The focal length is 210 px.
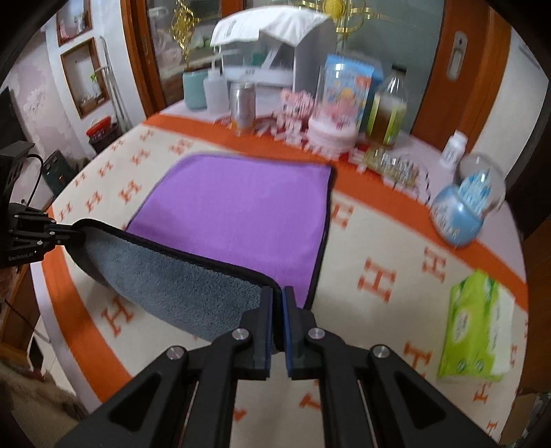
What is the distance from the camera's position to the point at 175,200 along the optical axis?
303 millimetres

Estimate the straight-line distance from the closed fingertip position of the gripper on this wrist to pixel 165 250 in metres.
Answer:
0.086

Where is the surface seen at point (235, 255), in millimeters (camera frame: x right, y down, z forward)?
(-49, 22, 253)

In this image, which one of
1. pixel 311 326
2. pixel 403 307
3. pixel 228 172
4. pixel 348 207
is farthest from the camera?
pixel 228 172

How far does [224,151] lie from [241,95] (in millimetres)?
121

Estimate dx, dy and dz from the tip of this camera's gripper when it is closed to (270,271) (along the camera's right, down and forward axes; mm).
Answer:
(-8, 3, 113)

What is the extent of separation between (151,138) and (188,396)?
22.44 inches

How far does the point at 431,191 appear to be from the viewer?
0.338 m

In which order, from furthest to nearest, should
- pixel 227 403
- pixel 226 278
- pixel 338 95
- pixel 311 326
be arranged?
1. pixel 338 95
2. pixel 226 278
3. pixel 311 326
4. pixel 227 403

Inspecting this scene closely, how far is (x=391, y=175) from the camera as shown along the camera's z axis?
1.147 feet

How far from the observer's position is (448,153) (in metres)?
0.362

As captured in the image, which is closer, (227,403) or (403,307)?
(227,403)

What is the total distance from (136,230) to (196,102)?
1.433 ft

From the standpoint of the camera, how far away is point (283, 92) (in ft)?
1.268

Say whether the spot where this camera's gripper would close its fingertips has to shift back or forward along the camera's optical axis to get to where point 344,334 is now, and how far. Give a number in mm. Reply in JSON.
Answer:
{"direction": "forward", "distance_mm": 75}

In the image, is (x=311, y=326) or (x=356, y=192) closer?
(x=311, y=326)

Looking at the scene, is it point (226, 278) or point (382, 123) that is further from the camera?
point (382, 123)

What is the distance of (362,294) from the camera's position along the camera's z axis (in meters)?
0.229

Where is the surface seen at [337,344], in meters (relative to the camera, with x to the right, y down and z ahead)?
(0.023, 0.040, 0.069)

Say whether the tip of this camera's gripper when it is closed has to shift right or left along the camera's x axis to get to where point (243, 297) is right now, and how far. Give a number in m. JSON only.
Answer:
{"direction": "left", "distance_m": 0.021}

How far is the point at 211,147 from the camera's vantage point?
390 mm

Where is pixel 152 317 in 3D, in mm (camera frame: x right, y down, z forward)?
(-150, 97, 209)

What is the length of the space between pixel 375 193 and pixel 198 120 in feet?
1.527

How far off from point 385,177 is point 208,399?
1.342ft

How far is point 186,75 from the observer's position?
0.424m

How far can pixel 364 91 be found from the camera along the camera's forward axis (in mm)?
339

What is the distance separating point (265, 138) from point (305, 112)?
10.8cm
